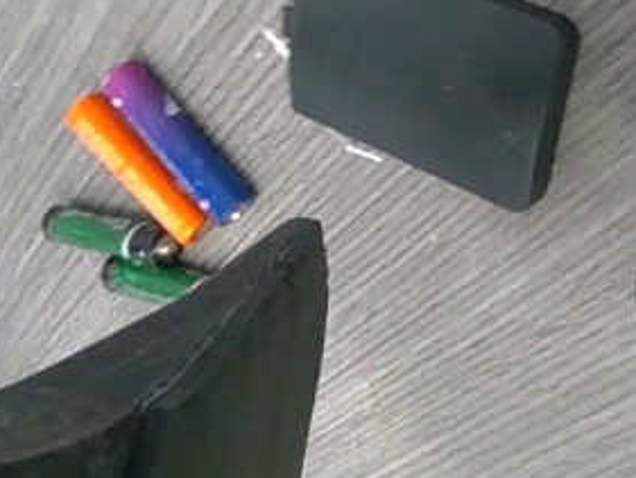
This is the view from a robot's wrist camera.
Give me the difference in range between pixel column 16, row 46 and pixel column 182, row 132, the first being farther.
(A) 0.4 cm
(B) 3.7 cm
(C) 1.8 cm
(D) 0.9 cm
(B) 3.7 cm
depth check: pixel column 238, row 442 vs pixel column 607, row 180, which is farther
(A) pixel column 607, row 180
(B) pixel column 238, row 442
(A) pixel column 607, row 180
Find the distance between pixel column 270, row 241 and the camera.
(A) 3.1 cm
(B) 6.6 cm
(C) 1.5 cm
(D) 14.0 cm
(D) 14.0 cm
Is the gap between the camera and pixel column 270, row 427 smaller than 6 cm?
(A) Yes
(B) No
(B) No
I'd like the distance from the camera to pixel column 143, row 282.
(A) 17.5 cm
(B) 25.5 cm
(B) 25.5 cm
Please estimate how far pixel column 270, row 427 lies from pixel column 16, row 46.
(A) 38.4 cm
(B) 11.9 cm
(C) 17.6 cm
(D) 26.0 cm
(C) 17.6 cm
